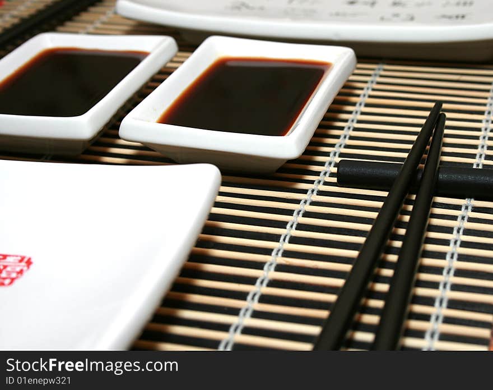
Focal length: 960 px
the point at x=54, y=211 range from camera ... 0.388 metres
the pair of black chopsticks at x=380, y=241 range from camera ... 0.349 metres
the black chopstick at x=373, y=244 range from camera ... 0.347 metres
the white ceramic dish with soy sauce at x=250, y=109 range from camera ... 0.442 metres
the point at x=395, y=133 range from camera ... 0.451 metres
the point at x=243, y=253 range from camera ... 0.381 metres
